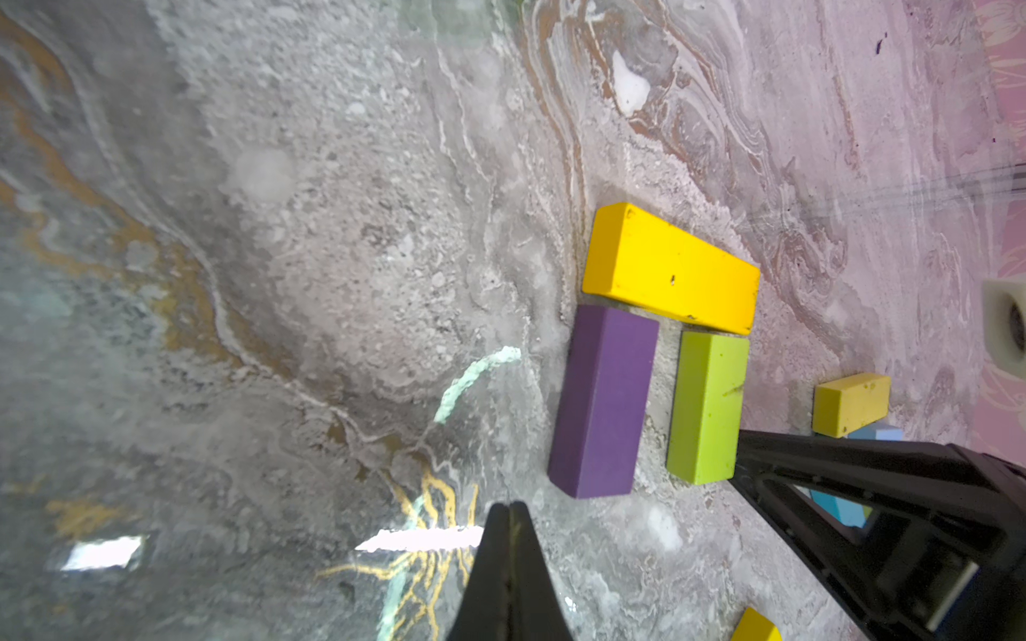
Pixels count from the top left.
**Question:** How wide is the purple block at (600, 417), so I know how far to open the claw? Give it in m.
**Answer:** 0.031 m

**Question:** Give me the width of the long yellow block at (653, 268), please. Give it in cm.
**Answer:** 3.1 cm

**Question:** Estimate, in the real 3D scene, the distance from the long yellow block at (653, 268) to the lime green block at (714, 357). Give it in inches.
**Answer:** 2.1 in

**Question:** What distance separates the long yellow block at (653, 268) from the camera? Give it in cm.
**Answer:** 12.8 cm

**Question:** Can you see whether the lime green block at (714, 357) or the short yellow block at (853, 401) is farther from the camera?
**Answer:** The short yellow block

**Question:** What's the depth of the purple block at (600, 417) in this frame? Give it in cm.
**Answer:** 12.1 cm

